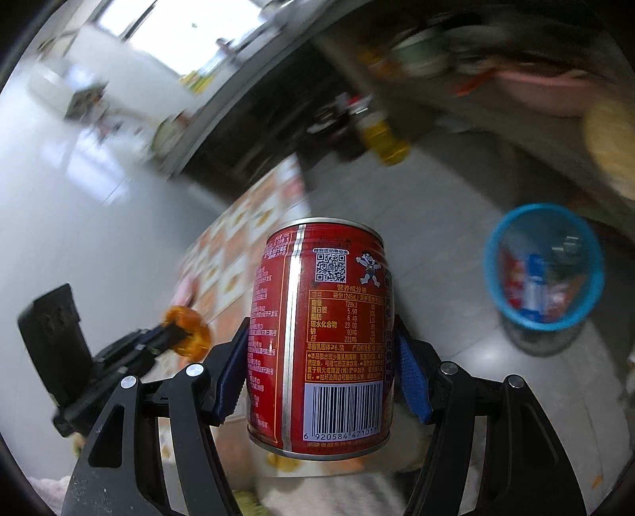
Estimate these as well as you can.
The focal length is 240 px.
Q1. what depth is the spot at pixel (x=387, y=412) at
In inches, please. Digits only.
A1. 3.3

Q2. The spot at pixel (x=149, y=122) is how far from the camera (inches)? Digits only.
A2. 46.4

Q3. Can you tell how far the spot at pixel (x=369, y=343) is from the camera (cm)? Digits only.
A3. 8.3

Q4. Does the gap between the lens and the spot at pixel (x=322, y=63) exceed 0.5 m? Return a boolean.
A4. True

